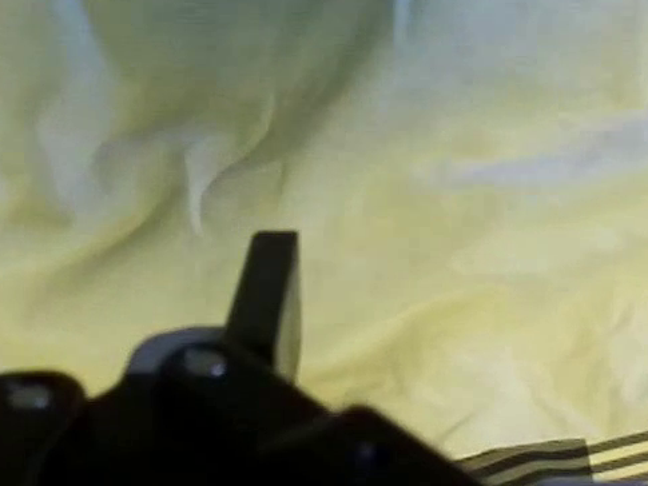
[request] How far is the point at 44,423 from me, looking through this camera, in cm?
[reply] 10.6 centimetres.
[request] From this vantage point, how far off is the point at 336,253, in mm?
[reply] 403 millimetres.
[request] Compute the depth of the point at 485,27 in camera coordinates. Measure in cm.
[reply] 37.1 centimetres.
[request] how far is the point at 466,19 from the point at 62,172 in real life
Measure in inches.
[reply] 7.2 inches.
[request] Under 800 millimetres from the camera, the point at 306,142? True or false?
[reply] True.
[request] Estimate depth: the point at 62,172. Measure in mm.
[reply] 424 millimetres.
